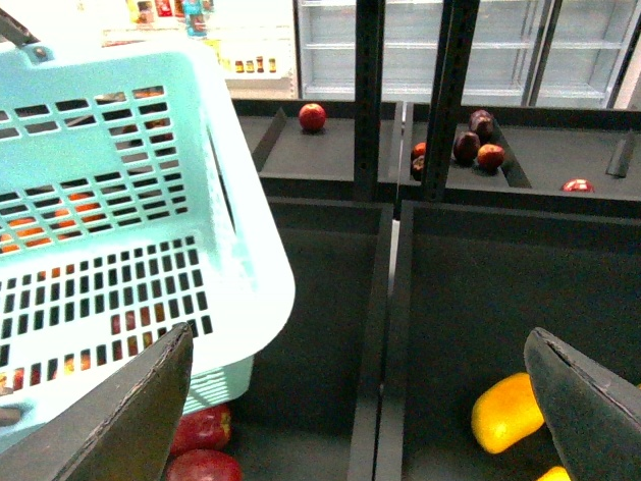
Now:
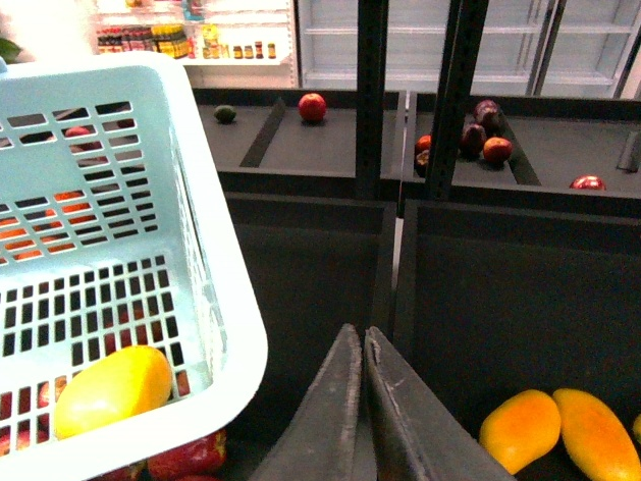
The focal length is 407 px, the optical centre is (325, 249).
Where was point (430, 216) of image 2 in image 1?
[426, 216]
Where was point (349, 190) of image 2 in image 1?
[347, 192]
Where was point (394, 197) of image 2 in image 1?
[391, 198]
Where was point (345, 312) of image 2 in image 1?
[345, 304]
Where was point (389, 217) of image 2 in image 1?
[386, 218]
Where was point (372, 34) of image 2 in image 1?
[370, 43]
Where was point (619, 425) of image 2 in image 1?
hidden
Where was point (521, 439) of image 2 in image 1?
[511, 415]
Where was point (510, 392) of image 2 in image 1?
[502, 377]
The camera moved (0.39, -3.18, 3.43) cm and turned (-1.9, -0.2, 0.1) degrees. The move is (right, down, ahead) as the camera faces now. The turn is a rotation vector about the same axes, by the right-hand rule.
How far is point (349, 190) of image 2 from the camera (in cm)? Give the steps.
Same point in image 1: (347, 192)
Lens distortion: small
Without the rotation = (347, 192) rotated by (1.9, 0.2, -0.1) degrees = (348, 178)
Disparity in y = 178 - 190 = -12 px
Pixels from centre = 178 - 249 = -71 px
Depth = (focal length * move down - pixels from centre * move ahead) / disparity = (407 * (-3.18) - (-71) * 3.43) / (-12) = (-1294.26 - (-243.53)) / (-12) = -1050.73 / (-12) = 87.6 cm
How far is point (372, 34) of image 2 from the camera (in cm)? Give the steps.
Same point in image 1: (370, 43)
Lens distortion: small
Without the rotation = (370, 43) rotated by (1.9, 0.2, -0.1) degrees = (372, 26)
Disparity in y = 26 - 34 = -8 px, too small to triangulate
Depth ≈ 68.0 cm
